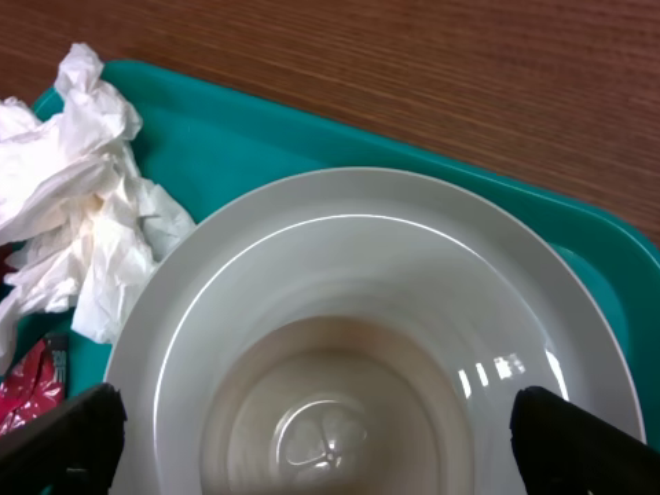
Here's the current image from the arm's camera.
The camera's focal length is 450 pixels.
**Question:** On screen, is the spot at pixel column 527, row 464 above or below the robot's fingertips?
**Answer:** The spot at pixel column 527, row 464 appears below the robot's fingertips in the camera image.

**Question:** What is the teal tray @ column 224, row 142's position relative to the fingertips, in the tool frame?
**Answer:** Should be 4.5 centimetres left, 2.7 centimetres up and 14.4 centimetres forward.

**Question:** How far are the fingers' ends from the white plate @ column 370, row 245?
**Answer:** It's 10.0 centimetres.

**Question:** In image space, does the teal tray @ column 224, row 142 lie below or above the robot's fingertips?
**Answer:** The teal tray @ column 224, row 142 appears above the robot's fingertips in the frame.

